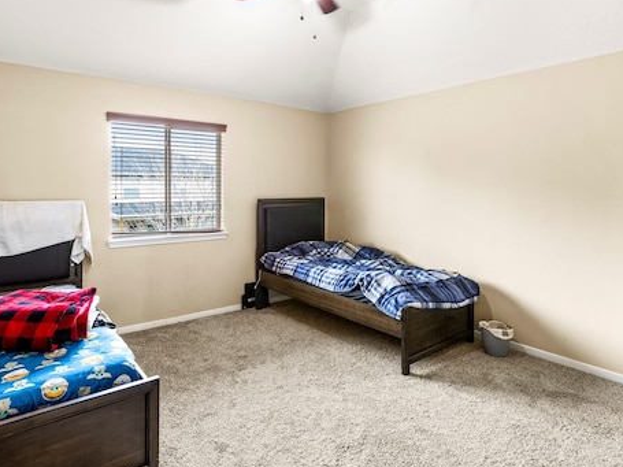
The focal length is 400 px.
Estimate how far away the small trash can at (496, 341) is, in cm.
306.8
